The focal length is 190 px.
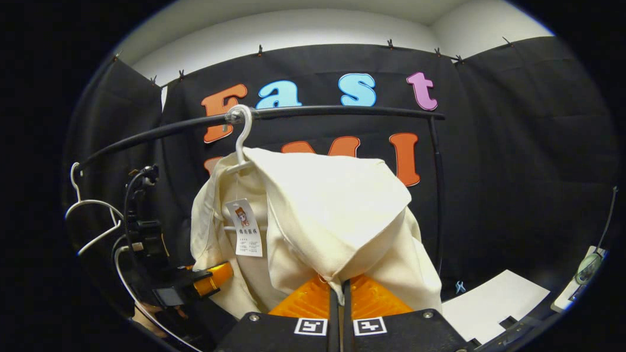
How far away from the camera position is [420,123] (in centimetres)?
89.3

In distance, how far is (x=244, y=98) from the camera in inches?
35.80

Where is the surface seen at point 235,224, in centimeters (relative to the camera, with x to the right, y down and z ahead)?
(-12.2, 8.3, 26.9)

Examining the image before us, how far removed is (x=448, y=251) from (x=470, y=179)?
0.566 metres

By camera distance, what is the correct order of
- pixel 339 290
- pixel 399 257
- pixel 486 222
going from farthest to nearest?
pixel 486 222 > pixel 399 257 > pixel 339 290

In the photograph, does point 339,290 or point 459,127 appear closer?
point 339,290

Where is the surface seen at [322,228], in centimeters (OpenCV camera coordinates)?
(0.6, 3.9, 12.0)

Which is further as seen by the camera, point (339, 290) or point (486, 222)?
point (486, 222)

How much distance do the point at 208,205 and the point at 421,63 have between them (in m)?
1.394

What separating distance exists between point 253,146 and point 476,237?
1.600 m

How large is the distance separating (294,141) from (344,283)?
0.856 meters

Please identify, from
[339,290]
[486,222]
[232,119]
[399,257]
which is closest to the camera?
[339,290]

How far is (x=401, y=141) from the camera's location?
2.950 feet

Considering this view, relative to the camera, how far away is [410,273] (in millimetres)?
117

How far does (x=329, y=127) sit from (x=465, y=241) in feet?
4.051

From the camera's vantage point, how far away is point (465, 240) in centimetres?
90.9

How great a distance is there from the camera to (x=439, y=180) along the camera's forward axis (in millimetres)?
385

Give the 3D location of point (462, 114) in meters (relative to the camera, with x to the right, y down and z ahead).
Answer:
(0.954, -0.479, 0.884)

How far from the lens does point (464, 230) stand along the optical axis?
0.908 metres

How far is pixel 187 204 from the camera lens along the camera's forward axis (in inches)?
35.10

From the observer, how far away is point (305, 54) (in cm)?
89.8

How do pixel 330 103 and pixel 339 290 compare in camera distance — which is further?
pixel 330 103

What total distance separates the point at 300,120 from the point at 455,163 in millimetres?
940
